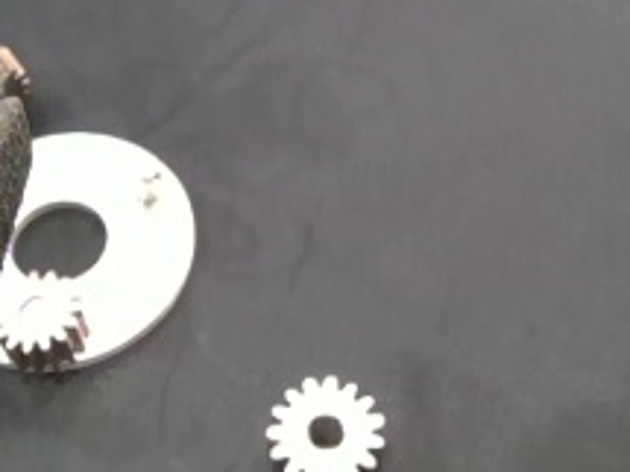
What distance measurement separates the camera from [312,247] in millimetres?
498

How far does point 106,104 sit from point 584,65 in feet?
0.93

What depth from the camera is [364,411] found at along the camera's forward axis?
0.42 meters

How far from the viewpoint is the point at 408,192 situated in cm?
51.8

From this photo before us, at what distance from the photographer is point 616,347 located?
47.2 centimetres

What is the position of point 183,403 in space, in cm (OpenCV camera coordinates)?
(-6.2, 7.8, 45.4)

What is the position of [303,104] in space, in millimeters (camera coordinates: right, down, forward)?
(-7, -77, 548)

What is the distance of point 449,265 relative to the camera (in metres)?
0.49

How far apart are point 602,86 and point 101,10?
1.015 feet

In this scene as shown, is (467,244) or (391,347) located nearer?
(391,347)

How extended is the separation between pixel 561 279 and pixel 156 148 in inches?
9.03

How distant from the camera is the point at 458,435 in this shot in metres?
0.45

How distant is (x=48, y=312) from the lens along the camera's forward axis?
45.5 cm

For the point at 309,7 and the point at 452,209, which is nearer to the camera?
the point at 452,209

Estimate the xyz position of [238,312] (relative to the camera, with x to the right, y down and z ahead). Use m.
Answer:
(-0.038, 0.037, 0.478)

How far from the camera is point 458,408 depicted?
1.491ft

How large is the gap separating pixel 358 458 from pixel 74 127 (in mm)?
253

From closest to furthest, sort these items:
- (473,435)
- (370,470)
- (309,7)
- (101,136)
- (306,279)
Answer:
1. (370,470)
2. (473,435)
3. (306,279)
4. (101,136)
5. (309,7)

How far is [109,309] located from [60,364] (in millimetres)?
36

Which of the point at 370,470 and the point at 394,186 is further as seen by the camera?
the point at 394,186

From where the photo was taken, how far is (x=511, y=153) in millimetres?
532

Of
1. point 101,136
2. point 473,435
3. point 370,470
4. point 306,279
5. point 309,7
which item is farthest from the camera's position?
point 309,7

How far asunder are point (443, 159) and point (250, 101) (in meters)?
0.12
